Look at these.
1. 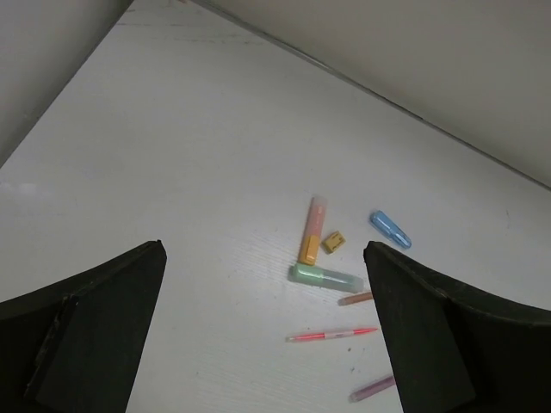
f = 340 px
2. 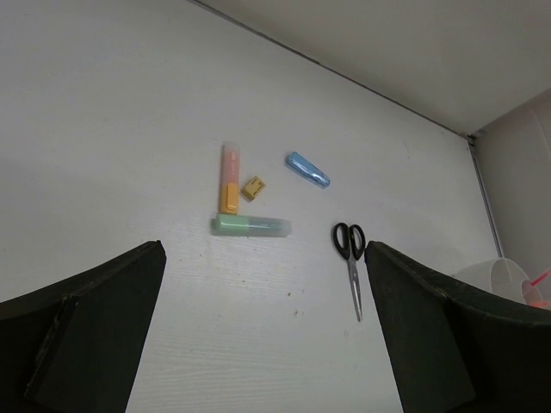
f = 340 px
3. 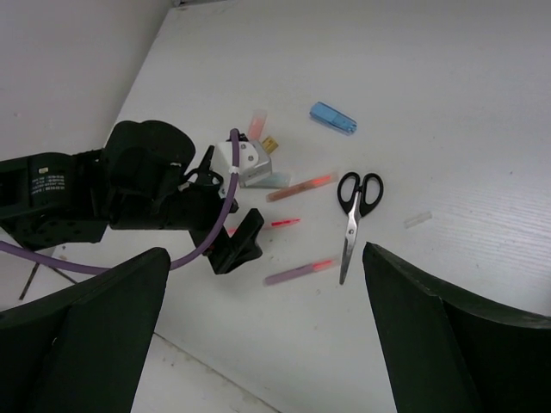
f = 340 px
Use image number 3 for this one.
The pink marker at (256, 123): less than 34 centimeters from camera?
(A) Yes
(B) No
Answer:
(B) No
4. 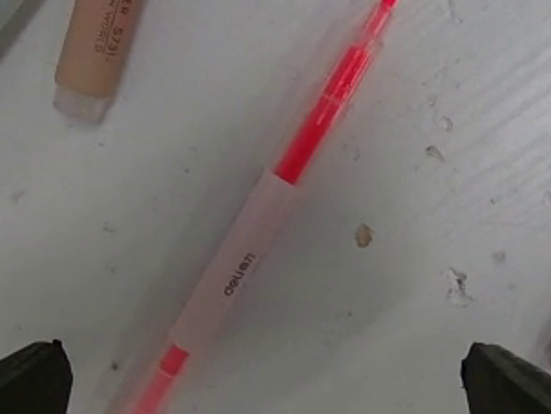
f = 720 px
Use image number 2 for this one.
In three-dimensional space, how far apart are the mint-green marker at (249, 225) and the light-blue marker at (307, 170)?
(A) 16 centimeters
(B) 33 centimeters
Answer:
(A) 16 centimeters
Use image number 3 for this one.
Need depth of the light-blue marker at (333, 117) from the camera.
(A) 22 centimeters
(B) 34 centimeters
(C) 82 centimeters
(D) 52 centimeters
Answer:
(D) 52 centimeters
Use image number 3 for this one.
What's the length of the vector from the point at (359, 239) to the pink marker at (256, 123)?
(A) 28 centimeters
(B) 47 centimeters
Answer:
(A) 28 centimeters
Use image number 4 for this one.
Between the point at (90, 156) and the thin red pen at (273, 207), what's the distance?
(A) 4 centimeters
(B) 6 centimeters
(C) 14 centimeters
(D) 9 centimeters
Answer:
(A) 4 centimeters
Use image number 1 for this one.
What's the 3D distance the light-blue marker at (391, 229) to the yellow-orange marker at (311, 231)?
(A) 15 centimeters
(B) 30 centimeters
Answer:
(A) 15 centimeters
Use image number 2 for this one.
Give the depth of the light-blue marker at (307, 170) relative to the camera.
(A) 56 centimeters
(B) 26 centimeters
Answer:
(A) 56 centimeters
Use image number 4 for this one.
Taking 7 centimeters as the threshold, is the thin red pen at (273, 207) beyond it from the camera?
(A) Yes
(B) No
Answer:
(A) Yes
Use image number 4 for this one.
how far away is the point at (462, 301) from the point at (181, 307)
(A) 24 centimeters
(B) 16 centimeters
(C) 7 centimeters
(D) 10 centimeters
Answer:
(C) 7 centimeters
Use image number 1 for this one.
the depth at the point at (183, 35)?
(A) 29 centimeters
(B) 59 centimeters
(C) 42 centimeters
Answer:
(B) 59 centimeters
